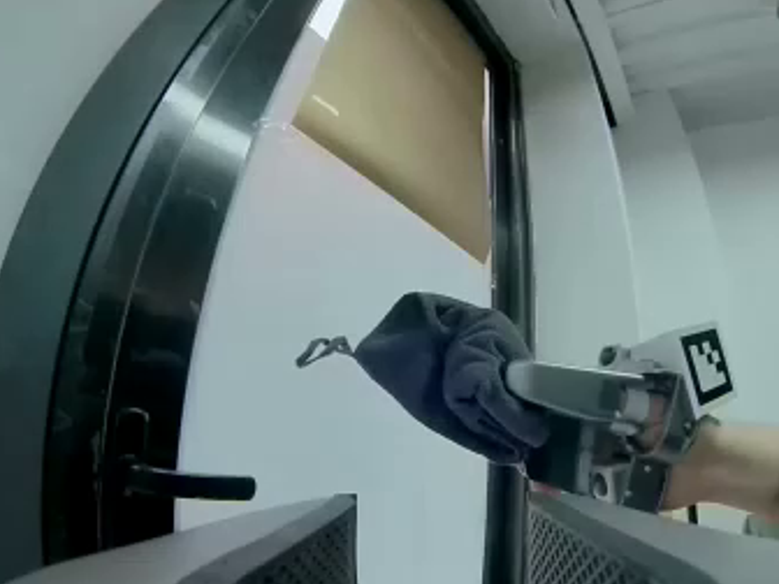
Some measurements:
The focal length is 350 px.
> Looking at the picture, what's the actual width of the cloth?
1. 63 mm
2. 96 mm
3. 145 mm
2
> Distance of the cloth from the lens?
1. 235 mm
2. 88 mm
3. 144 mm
1
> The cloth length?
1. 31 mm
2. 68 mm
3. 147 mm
3
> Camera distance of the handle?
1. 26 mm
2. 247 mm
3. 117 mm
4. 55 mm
2
